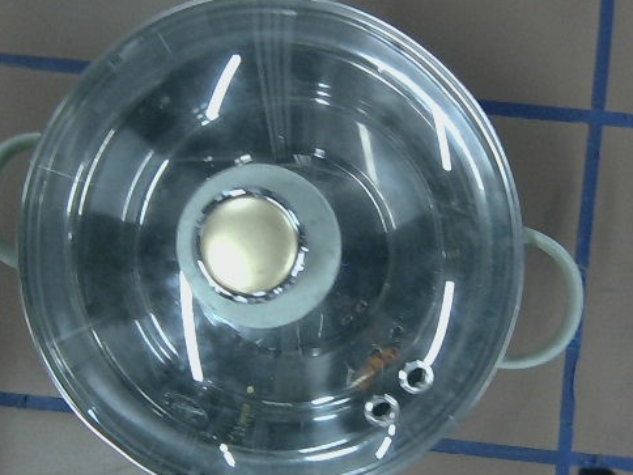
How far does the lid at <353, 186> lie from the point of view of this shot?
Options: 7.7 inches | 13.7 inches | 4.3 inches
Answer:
13.7 inches
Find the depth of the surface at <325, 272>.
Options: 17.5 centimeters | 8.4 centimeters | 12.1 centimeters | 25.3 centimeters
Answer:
25.3 centimeters
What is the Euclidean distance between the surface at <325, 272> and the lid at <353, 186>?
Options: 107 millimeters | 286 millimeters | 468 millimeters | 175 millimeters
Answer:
107 millimeters
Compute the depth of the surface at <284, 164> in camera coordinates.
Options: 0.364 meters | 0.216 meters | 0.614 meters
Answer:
0.364 meters
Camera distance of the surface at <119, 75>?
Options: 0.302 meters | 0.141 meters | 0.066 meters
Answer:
0.302 meters
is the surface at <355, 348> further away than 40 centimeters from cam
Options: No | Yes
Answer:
No
